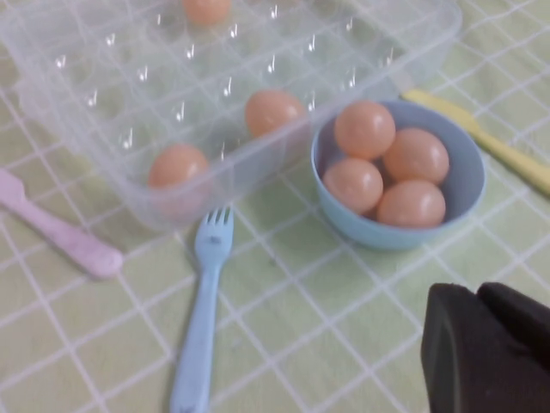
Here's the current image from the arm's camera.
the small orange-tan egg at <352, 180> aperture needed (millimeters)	39
